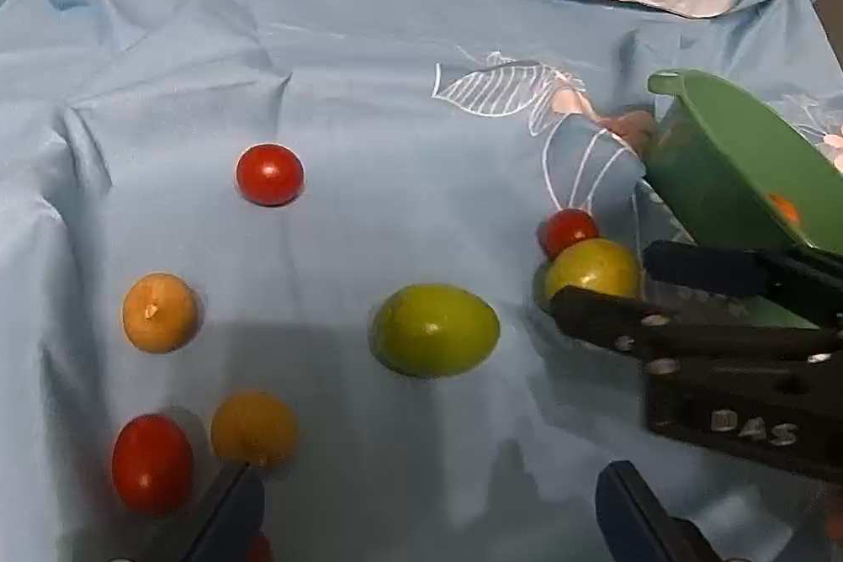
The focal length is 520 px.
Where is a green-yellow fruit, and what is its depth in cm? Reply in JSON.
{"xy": [432, 331], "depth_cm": 16.7}
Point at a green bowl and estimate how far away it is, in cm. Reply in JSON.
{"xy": [721, 161], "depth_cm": 20.9}
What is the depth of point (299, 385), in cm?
17.1
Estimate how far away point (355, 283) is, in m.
0.20
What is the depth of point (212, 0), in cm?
27.1
